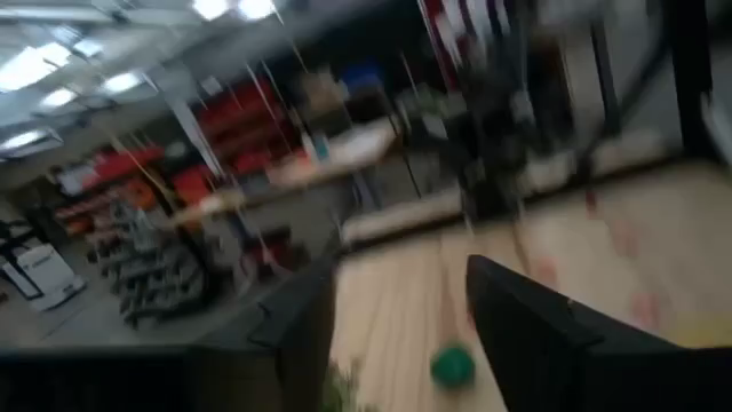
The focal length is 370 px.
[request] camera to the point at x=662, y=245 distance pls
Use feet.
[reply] Around 1.7 ft
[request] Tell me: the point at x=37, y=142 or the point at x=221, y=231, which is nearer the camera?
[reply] The point at x=221, y=231
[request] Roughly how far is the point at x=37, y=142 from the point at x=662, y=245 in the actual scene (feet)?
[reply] Around 18.5 ft
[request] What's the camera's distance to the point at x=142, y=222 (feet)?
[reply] Around 8.8 ft
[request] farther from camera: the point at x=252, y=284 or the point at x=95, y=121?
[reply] The point at x=95, y=121
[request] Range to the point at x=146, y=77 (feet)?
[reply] Around 14.6 ft
